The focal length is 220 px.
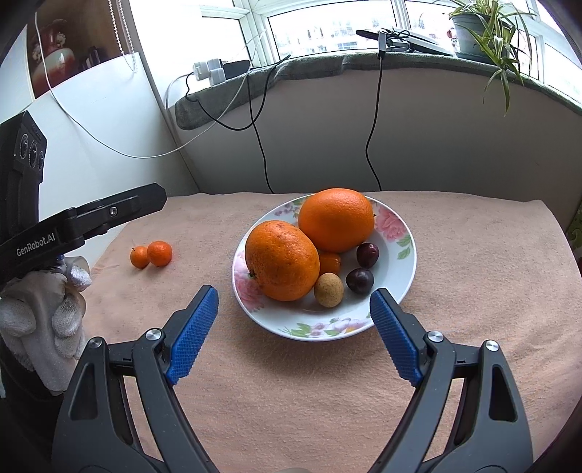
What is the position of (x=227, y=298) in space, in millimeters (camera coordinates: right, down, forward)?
(-70, 75, 228)

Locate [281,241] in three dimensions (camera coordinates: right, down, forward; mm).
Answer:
(-8, 9, 166)

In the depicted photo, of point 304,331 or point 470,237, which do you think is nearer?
point 304,331

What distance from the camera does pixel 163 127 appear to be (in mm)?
479

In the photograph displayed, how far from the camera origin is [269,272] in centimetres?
16.5

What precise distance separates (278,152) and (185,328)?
0.427 meters

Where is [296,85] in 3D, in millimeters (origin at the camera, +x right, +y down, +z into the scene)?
(8, -259, 343)

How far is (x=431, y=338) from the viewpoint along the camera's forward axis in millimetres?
64

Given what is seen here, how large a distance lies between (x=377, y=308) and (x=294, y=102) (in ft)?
1.261

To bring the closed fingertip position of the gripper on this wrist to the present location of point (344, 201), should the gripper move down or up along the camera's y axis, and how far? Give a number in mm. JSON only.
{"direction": "up", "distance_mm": 62}

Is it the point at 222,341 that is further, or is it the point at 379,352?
the point at 222,341

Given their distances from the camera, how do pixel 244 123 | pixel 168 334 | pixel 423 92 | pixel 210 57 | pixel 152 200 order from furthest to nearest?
pixel 210 57, pixel 244 123, pixel 423 92, pixel 152 200, pixel 168 334

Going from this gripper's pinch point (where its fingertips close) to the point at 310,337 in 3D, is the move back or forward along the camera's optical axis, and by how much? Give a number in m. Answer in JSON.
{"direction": "forward", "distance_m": 0.020}

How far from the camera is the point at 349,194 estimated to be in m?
0.203

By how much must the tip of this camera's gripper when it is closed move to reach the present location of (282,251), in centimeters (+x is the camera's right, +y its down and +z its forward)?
(-0.9, -2.0, 3.4)

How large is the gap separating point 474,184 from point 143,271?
64.2cm

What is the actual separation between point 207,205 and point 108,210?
11.49 inches

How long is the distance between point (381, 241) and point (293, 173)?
30.5 centimetres

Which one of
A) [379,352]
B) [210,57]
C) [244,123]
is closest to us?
[379,352]

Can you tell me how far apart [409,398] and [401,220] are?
0.542ft

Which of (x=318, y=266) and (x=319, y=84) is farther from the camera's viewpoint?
(x=319, y=84)

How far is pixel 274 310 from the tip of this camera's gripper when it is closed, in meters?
0.067

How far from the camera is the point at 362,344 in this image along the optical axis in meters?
0.160

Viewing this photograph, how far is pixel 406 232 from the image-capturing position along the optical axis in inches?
7.71

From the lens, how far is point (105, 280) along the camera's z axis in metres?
0.301

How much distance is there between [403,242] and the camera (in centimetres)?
19.3

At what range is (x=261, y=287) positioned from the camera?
180 millimetres
